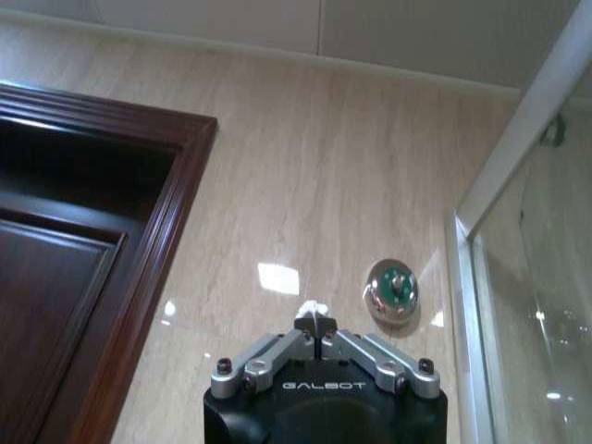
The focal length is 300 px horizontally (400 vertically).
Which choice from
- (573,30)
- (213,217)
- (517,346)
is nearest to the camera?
(573,30)

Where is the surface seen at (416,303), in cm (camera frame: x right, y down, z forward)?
(18.5, 9.3, 47.6)

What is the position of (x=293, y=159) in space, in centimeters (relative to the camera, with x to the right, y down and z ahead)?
(-1.5, -10.4, 62.7)

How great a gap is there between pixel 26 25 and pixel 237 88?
611mm

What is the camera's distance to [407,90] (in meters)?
0.72

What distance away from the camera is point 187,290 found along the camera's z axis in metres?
0.51

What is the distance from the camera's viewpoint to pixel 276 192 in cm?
59.1

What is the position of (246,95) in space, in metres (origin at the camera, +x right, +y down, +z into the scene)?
(-0.128, -0.230, 0.704)

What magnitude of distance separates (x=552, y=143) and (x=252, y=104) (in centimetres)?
55.1

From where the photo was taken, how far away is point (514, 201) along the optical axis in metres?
0.46

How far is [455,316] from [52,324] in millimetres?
742

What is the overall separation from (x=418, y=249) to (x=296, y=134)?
1.018 ft

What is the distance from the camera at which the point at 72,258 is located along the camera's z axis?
63.4 cm

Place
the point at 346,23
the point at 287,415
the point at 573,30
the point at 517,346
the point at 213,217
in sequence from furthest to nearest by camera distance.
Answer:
the point at 346,23 > the point at 213,217 > the point at 517,346 > the point at 573,30 > the point at 287,415

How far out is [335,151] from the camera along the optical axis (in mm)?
638

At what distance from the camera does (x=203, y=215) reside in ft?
1.86

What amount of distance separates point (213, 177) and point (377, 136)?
35.9cm

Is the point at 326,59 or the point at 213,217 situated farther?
the point at 326,59

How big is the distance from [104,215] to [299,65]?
0.53 m

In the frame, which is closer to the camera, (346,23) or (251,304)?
(251,304)

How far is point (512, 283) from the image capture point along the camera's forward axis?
466 mm

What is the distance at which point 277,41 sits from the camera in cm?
74.4

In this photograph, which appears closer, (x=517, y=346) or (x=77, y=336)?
(x=517, y=346)
